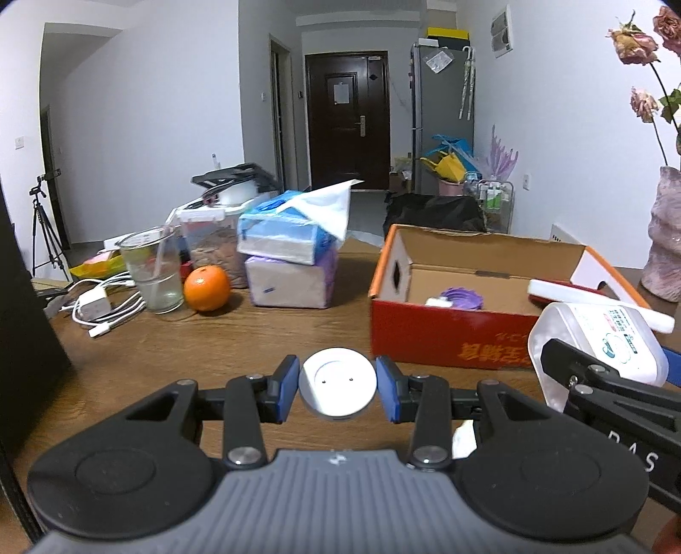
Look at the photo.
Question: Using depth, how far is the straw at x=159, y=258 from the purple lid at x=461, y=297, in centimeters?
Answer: 39.7

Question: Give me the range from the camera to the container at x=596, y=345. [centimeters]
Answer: 11.5

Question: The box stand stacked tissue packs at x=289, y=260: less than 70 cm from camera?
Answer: Yes

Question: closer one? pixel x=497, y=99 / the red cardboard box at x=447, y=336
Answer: red cardboard box at x=447, y=336

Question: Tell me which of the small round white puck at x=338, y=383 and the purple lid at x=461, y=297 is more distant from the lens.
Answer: purple lid

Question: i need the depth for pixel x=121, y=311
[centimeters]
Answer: 39.7

